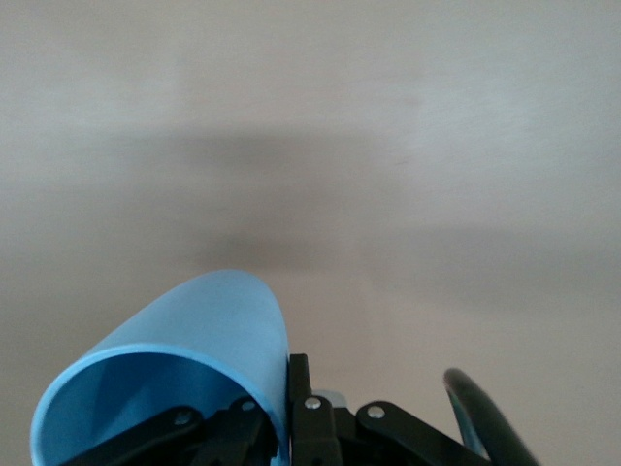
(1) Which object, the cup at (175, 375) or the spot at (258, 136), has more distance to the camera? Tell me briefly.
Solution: The spot at (258, 136) is the more distant one.
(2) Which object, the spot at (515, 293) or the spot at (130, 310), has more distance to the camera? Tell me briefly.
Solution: The spot at (130, 310) is the more distant one.
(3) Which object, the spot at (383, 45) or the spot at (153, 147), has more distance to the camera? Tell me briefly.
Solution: The spot at (153, 147) is the more distant one.
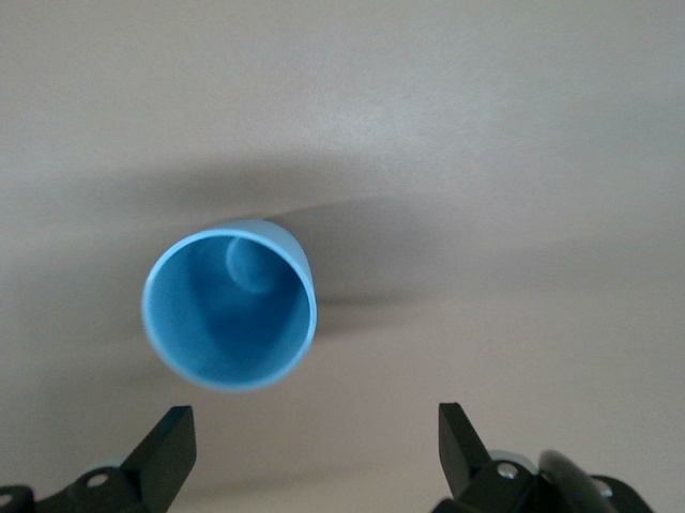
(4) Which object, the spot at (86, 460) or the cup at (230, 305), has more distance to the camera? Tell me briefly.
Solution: The spot at (86, 460) is the more distant one.
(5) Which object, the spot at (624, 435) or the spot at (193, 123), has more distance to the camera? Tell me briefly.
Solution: The spot at (624, 435) is the more distant one.
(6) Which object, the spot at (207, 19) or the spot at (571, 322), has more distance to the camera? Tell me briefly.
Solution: The spot at (571, 322) is the more distant one.
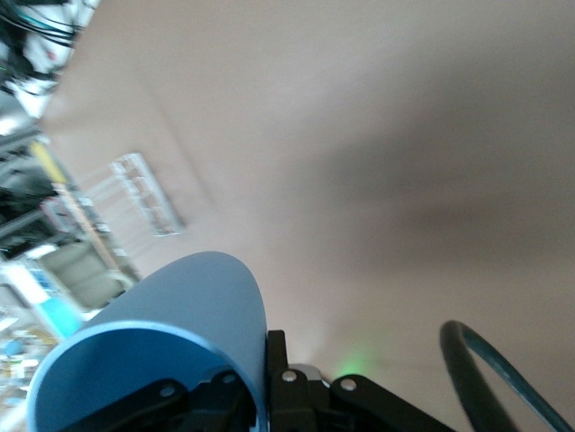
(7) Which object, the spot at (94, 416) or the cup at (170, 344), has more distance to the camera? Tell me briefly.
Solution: The cup at (170, 344) is the more distant one.
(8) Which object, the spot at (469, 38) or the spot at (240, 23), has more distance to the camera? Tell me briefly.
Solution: The spot at (240, 23) is the more distant one.
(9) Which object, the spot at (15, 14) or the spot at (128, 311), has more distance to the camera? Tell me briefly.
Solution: The spot at (15, 14) is the more distant one.
